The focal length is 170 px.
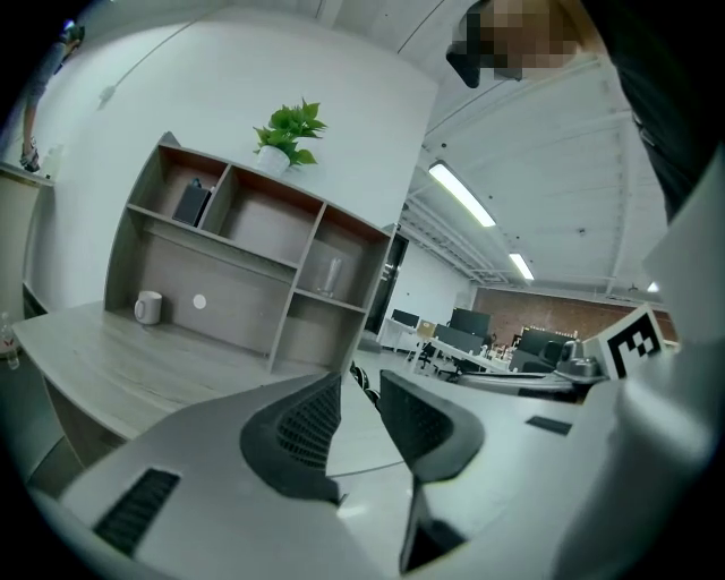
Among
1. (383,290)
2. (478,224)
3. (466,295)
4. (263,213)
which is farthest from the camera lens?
(466,295)

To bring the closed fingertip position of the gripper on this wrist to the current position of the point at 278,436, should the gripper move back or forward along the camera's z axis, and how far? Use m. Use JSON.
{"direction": "back", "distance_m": 0.060}

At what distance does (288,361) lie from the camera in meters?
0.565

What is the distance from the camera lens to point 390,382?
96 mm

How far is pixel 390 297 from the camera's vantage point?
391.8 cm

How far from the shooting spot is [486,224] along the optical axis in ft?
6.281

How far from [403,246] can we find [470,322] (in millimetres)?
2361

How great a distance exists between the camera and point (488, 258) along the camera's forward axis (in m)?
3.581

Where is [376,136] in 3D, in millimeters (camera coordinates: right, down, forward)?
(64, -715, 638)

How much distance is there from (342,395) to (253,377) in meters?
0.271

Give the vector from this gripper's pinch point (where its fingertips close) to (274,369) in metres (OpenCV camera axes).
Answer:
(-0.289, 0.204, 0.370)

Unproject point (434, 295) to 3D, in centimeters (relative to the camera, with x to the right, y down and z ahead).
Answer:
(192.5, 15.6, 439.0)

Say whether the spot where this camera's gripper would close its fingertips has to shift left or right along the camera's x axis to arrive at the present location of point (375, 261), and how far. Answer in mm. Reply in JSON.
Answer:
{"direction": "right", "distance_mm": 39}

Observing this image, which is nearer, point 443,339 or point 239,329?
point 239,329

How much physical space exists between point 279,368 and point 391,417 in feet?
1.739

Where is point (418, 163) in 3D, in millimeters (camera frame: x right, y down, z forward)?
(633, -1432, 1635)

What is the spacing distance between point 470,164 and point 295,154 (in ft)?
6.905

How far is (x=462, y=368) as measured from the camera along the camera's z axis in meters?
2.537

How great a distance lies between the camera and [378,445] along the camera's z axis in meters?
0.310

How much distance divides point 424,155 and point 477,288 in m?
4.784

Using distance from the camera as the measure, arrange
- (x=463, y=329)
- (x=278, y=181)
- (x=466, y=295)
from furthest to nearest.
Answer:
(x=466, y=295) > (x=463, y=329) > (x=278, y=181)

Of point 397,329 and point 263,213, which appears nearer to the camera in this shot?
point 263,213

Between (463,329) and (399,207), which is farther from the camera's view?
(463,329)

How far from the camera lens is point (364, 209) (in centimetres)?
65.9

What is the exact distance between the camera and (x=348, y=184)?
61.8cm

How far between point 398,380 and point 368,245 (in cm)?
63.3

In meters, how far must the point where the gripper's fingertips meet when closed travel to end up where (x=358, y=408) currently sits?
0.445
